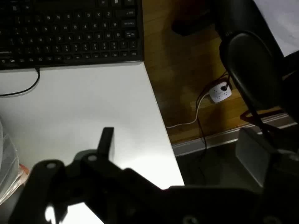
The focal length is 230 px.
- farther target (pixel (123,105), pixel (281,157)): Pixel (123,105)
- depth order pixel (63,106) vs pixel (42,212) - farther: Pixel (63,106)
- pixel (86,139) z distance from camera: 57.5cm
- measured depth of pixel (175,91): 140.4cm
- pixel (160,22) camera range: 122.5cm
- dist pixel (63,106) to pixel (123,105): 14.0cm
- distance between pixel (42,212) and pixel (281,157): 11.6cm
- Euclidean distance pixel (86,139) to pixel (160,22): 87.6cm
